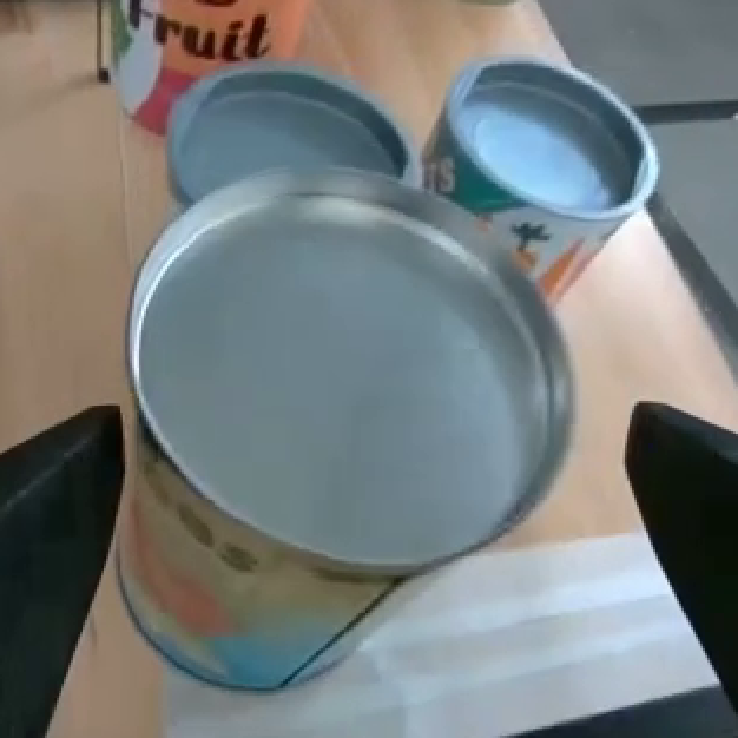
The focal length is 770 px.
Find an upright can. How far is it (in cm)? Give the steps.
Position in the image: (340, 416)
Opposite edges: (137, 420), (566, 441)
Apparent span = √((566 − 137)² + (441 − 420)²) = 430 px
True span ≈ 6.0 cm
Distance from the camera = focal length × true span ÷ apparent span = 770 × 6.0 ÷ 430 = 10.7 cm
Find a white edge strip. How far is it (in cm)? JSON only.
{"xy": [519, 626], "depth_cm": 19.4}
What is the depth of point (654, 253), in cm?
28.4
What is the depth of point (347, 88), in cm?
20.9
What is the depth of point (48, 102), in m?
0.456
